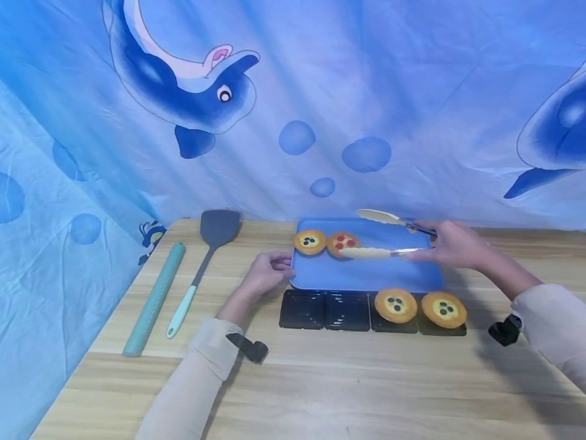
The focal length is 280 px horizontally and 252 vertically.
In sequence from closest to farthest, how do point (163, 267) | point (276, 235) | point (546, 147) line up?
point (546, 147)
point (163, 267)
point (276, 235)

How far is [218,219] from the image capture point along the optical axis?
2.259 feet

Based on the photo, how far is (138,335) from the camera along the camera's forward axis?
501 mm

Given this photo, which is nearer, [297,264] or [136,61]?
[136,61]

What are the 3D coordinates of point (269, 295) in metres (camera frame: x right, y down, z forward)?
(-0.045, 0.162, 0.556)

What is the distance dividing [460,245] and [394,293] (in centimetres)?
15.7

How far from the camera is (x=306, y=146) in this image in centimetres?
53.3

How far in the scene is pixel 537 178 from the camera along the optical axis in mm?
441

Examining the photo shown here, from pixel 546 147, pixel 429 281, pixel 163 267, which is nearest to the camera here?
pixel 546 147

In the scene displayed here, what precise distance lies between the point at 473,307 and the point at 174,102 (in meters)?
0.672

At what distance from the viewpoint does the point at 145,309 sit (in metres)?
0.541

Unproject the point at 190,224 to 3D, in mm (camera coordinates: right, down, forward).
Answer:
(-259, 12, 744)

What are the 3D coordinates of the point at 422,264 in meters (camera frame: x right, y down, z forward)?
(0.272, 0.105, 0.578)

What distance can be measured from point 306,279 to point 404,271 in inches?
8.06

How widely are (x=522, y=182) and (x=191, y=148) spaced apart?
0.598m

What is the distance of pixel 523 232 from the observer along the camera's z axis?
609 mm

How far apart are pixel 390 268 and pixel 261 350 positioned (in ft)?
1.013

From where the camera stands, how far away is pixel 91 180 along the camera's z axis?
0.549 metres

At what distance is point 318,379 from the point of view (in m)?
0.441

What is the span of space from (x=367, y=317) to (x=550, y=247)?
44.1 centimetres

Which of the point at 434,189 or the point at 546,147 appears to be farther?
the point at 434,189

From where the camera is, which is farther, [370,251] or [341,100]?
[370,251]

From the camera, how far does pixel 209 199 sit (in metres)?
0.687
